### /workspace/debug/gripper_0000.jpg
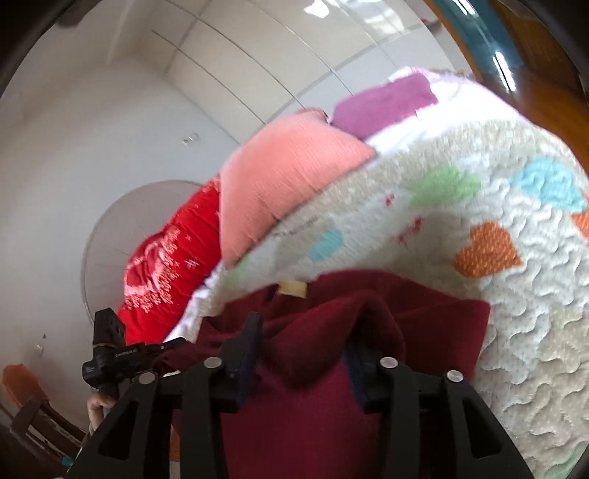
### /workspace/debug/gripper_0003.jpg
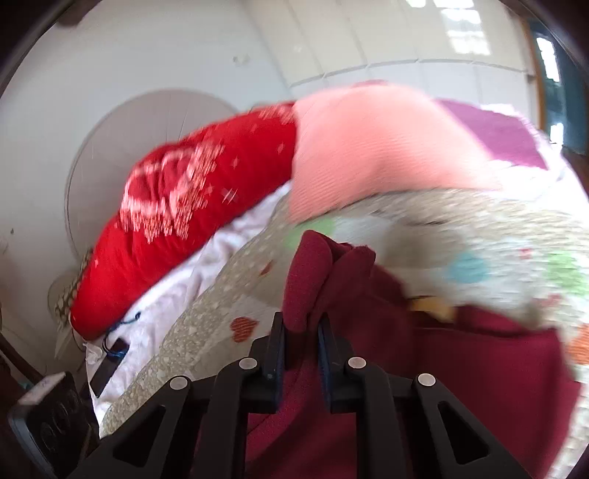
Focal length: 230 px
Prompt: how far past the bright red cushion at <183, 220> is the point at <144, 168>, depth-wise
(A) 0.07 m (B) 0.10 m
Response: A

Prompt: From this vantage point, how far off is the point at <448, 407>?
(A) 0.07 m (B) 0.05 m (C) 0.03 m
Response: B

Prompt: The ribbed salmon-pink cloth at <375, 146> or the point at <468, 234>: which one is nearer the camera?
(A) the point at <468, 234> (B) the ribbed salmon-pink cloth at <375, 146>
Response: A

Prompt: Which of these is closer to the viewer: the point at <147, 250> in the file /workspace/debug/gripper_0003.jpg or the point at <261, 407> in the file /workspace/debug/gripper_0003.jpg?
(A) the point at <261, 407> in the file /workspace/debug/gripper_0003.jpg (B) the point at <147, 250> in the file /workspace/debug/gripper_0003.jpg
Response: A

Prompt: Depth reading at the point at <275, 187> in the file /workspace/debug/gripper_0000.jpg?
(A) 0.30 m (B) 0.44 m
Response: B

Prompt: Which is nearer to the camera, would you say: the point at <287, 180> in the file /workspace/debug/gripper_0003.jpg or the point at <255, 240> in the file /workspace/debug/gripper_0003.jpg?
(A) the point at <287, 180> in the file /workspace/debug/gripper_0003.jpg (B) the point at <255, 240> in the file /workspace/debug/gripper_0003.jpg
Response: B

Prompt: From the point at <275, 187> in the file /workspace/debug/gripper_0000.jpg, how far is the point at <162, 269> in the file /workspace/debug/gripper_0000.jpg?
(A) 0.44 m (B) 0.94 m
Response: A

